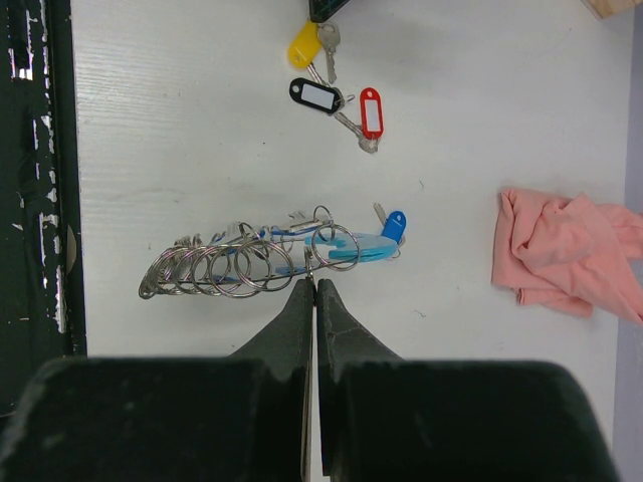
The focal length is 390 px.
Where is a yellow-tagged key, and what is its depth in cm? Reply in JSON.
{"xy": [304, 47], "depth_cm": 33.5}
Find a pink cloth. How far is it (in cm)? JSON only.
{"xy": [564, 250], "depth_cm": 42.8}
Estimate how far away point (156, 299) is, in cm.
29.8
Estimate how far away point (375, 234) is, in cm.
38.1
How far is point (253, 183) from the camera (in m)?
0.326
